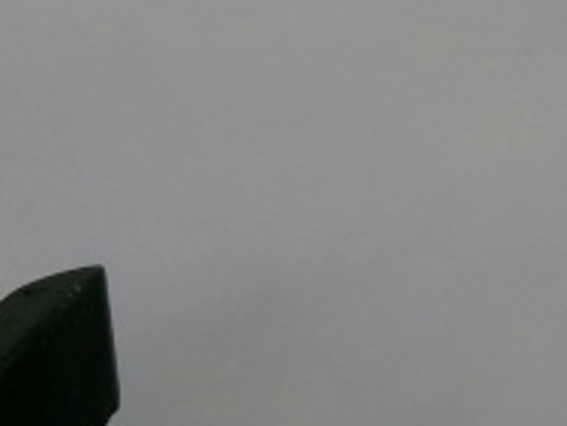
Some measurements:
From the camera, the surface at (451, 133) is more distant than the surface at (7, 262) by 63 millimetres.
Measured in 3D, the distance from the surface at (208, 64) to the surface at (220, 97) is 30 millimetres.
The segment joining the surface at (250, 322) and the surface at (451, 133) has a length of 137 millimetres.
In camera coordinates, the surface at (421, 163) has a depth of 271 millimetres.
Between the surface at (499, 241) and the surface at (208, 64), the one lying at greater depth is the surface at (208, 64).
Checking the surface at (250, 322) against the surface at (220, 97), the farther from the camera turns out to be the surface at (220, 97).
